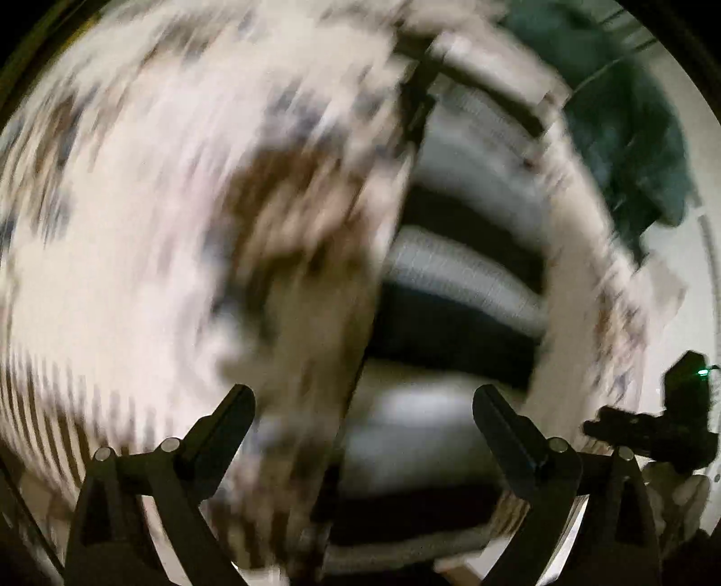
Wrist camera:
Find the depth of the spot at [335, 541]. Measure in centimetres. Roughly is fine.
22

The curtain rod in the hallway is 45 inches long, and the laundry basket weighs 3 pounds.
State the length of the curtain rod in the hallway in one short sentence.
The curtain rod is 45 inches long.

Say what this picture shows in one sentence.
A blurry wrist-camera view shows a dark gripper above a patterned cream cloth with a striped grey, black and white fabric lying on it.

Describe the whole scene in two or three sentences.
A large cream cloth with brown and bluish-grey patterns fills most of the view, and a long piece of banded fabric lies across it. A dark teal cloth sits at the upper right, with a black device bearing a small green light below it. Two black gripper fingers reach in from the bottom, and the image is blurred.

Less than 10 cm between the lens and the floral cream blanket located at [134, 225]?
no

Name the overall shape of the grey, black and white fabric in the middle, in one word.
Rectangular

